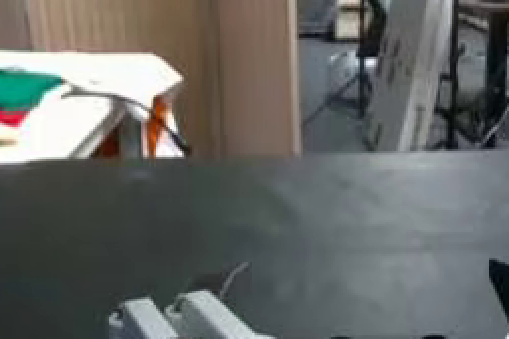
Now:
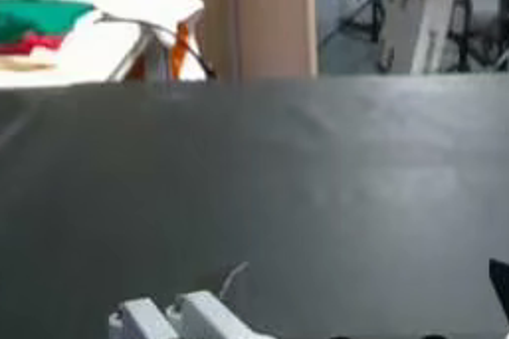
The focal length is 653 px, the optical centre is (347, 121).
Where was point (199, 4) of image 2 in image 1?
[177, 80]
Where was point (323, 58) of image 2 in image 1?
[308, 135]
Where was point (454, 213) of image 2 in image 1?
[435, 308]
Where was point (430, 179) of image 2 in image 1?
[409, 268]
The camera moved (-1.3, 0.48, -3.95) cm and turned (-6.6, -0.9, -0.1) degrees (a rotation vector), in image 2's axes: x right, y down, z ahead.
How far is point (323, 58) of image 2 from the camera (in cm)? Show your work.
In image 1: (308, 135)
Lens distortion: small
Without the rotation = (308, 135) rotated by (6.6, 0.9, 0.1) degrees = (318, 60)
Disparity in x = 318 - 323 = -5 px, too small to triangulate
Depth by eye ≈ 344.6 cm
